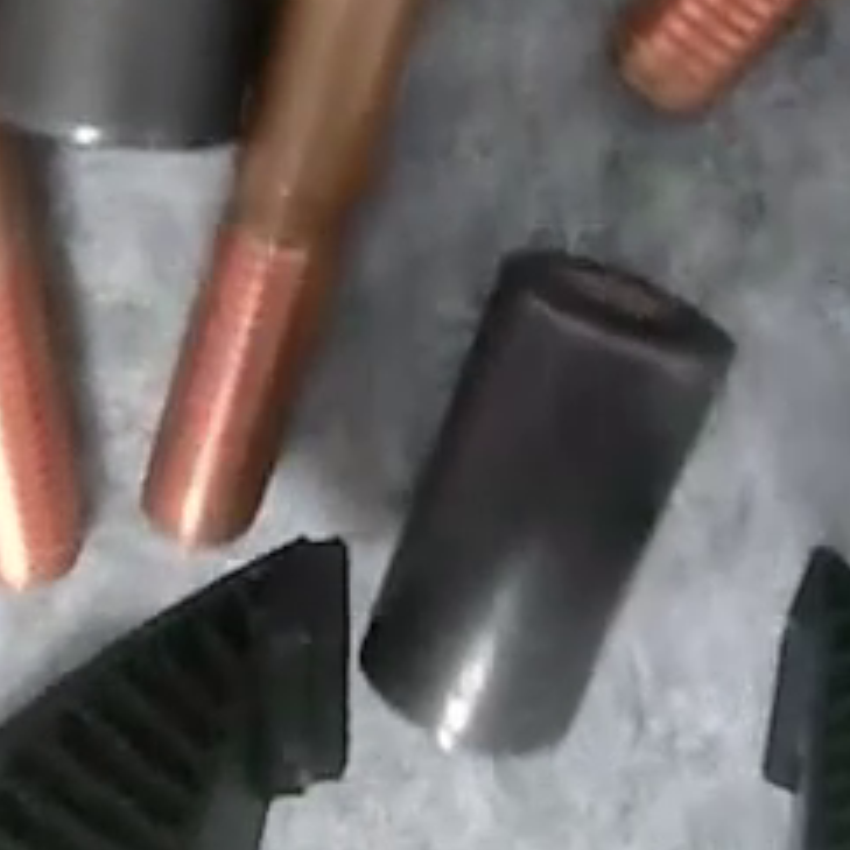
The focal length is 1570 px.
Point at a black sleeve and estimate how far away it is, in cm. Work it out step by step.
Location: (547, 491)
Edges: (429, 729), (636, 274)
Size in pixels = sqrt((636 - 429)^2 + (729 - 274)^2) = 500 px
True size ≈ 3.7 cm
Depth = focal length * true size / size in pixels = 1570 * 3.7 / 500 = 11.6 cm
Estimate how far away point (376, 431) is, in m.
0.129
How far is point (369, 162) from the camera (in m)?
0.117
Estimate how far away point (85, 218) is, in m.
0.126
